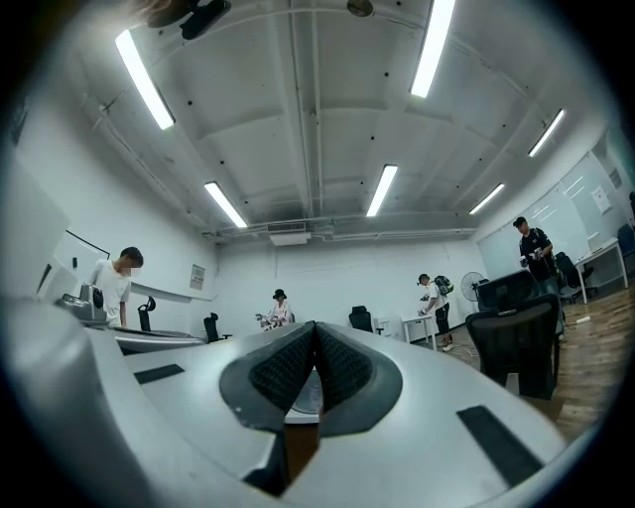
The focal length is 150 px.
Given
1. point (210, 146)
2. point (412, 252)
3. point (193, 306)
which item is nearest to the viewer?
point (210, 146)

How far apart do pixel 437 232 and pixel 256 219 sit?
5.069 metres

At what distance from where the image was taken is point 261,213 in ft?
11.859

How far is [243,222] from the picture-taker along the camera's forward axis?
2806 mm

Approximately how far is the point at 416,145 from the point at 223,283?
5698mm

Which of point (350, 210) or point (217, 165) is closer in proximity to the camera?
point (217, 165)

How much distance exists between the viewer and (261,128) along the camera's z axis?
70.11 inches

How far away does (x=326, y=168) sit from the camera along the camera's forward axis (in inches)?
107.52

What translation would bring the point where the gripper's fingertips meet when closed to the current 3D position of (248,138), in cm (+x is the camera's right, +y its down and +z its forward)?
(-105.7, -180.0, 176.6)

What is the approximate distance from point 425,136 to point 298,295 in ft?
14.453

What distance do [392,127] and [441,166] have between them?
5.617ft

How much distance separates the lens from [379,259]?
3.883 meters

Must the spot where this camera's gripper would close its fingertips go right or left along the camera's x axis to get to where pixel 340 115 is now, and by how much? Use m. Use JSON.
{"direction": "right", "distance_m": 0.356}

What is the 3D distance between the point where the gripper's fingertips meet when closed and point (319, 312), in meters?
3.670

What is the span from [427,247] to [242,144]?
5.121 metres

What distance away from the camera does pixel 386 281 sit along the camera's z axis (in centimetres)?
366.0

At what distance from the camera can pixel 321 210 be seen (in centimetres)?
371.5

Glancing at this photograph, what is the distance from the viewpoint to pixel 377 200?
251.2 centimetres

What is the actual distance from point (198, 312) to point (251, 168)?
363.9 centimetres

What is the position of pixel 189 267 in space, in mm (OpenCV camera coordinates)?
(-3062, 372, 2933)

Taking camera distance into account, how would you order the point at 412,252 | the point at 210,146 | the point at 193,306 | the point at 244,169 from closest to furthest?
the point at 210,146
the point at 244,169
the point at 193,306
the point at 412,252

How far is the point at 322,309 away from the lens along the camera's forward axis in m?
3.521

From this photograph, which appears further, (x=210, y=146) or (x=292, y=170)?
(x=292, y=170)

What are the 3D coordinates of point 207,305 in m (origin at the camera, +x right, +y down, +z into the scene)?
(-3.020, 1.468, 3.476)

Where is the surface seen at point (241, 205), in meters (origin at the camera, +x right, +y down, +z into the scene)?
(-1.765, -1.066, 3.196)

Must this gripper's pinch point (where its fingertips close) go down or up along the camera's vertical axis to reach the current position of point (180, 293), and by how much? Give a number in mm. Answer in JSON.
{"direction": "down", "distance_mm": 862}

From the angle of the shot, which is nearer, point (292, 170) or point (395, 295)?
point (292, 170)
